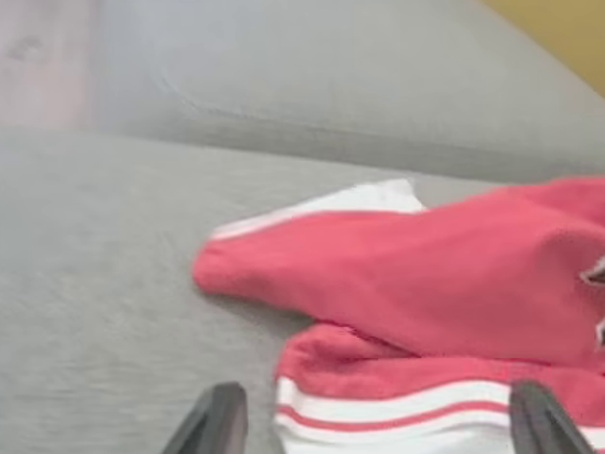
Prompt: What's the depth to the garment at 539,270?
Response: approx. 21.5 cm

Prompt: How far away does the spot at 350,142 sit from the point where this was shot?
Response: approx. 55.1 cm

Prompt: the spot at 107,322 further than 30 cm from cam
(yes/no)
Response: no

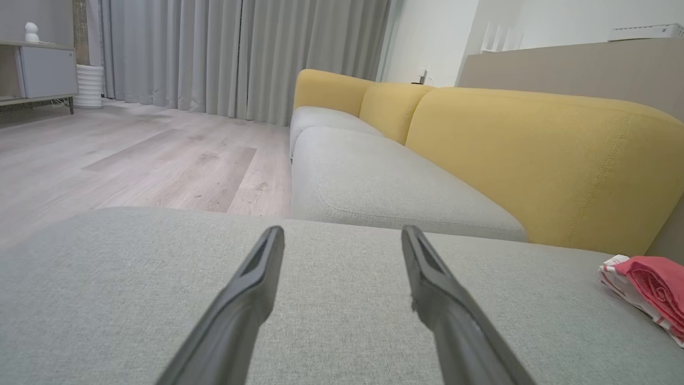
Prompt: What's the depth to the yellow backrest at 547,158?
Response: approx. 76.9 cm

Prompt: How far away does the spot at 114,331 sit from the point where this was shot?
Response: approx. 20.3 cm

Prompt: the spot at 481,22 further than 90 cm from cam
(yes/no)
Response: yes

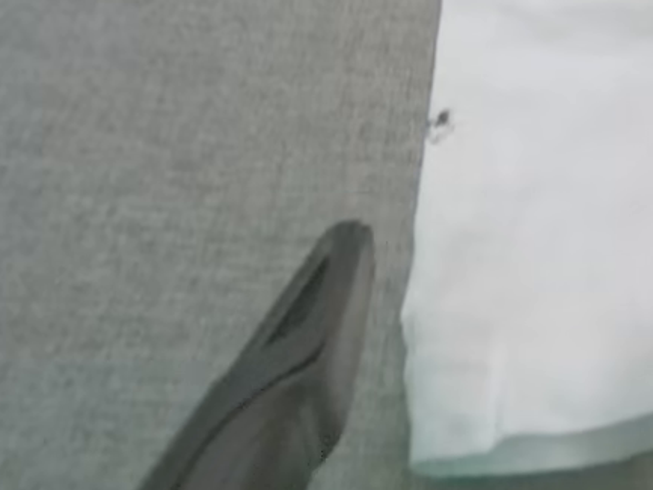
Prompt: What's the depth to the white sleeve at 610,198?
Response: approx. 12.3 cm

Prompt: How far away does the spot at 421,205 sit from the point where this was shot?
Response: approx. 13.0 cm

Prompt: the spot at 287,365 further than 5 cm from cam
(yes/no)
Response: yes

